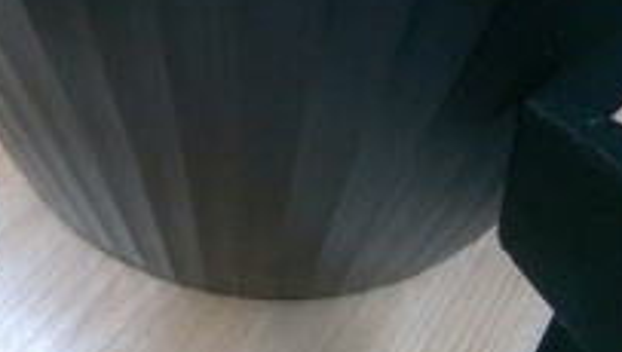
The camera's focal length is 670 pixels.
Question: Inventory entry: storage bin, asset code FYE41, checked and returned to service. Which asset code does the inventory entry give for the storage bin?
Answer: Asset code FYE41

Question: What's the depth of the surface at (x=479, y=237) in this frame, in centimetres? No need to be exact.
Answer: approximately 20 centimetres

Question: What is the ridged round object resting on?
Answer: It is resting on a light wood-grain surface.

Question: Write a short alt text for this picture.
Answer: Close-up of a dark ribbed round object on a pale wood-grain surface.

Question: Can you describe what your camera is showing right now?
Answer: I see the lower part of a dark, rounded object with vertical ridges resting on a light wood-grain surface, with a black angular part at the right edge that is probably my gripper.

